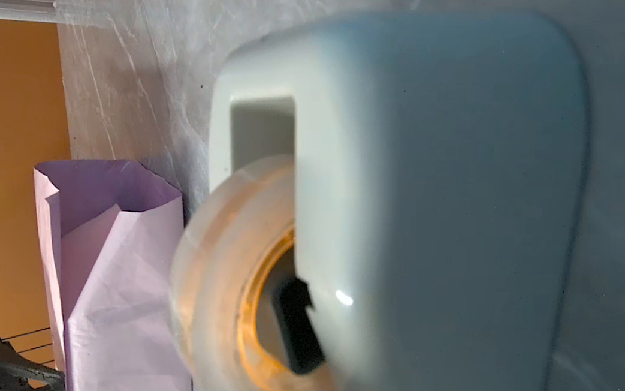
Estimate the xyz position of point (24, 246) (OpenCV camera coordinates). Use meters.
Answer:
(-0.590, 0.098, 0.742)

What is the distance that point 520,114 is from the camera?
6.9cm

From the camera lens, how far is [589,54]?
7.8 centimetres

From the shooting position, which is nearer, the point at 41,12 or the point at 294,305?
the point at 294,305

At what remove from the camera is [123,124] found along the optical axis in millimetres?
358

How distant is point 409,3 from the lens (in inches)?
4.14

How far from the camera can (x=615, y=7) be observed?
75 mm

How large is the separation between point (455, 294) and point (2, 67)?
0.916 meters

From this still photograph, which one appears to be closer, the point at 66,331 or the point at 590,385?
the point at 590,385

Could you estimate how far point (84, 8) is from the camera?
0.459 metres

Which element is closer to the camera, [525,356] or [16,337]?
[525,356]

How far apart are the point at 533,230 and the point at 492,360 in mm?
23

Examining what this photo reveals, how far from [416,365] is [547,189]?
36mm

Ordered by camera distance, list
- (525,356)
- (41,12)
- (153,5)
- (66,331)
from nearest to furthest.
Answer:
(525,356) → (66,331) → (153,5) → (41,12)

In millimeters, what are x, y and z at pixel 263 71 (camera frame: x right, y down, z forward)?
(-9, -20, 71)

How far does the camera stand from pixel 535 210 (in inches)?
2.93

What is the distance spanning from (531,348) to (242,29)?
0.146 metres

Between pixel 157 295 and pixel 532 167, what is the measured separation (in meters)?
0.217

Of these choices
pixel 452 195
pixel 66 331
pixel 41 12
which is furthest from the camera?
pixel 41 12

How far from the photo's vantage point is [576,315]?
8.4 cm

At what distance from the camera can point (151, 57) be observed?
27.1 centimetres

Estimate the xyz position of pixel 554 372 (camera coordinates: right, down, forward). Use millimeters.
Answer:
(47, 33, 88)
